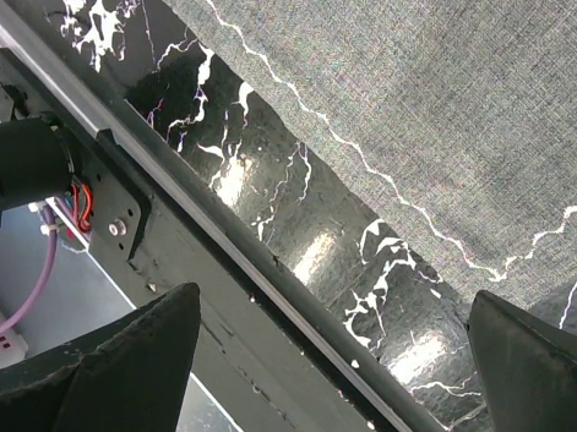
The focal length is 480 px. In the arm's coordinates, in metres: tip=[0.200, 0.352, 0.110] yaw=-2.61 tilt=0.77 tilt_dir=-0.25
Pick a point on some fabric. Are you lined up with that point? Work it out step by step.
Fabric: pixel (523, 83)
Where the gripper would land if lowered vertically: (449, 216)
Gap right in the image ≈ 0.027 m
Gap up in the image ≈ 0.060 m
Image right, in the arm's axes = (cos(yaw), sin(yaw)) = (cos(-2.61), sin(-2.61)) = (-0.862, -0.507)
Image up, in the arm's axes = (-sin(yaw), cos(yaw)) = (0.507, -0.862)
Move = gap right * image right + gap up * image up = 0.027 * (-0.862, -0.507) + 0.060 * (0.507, -0.862) = (0.007, -0.065) m
Goal = tip + move = (0.200, 0.352) + (0.007, -0.065) = (0.207, 0.287) m
Length of the move = sqrt(0.007^2 + (-0.065)^2) = 0.065 m
Lined up (within 0.02 m)? 0.065 >= 0.02, so no
